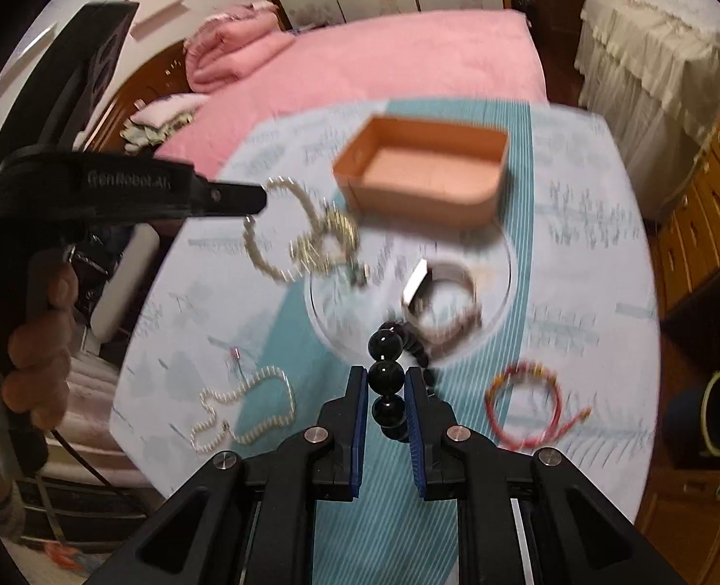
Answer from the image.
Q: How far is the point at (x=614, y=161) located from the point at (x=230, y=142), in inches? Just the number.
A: 40.1
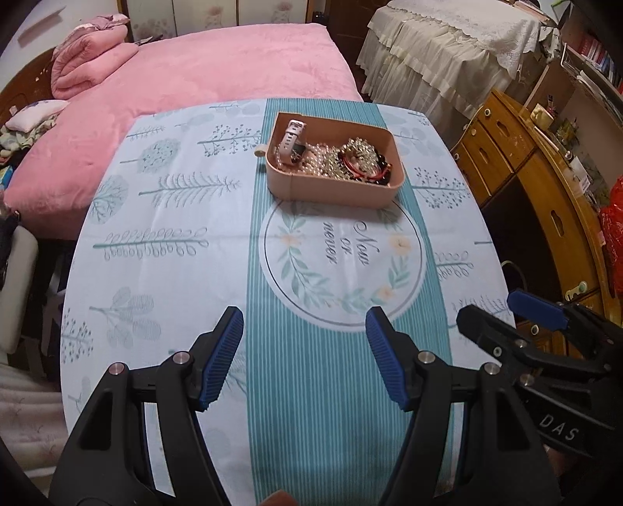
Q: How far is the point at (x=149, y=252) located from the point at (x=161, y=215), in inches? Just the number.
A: 2.1
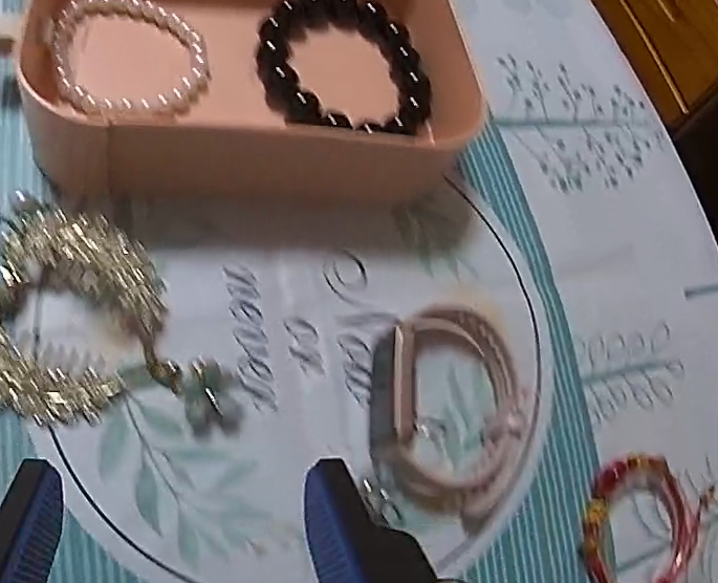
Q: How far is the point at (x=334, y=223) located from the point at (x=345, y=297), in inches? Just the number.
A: 1.2
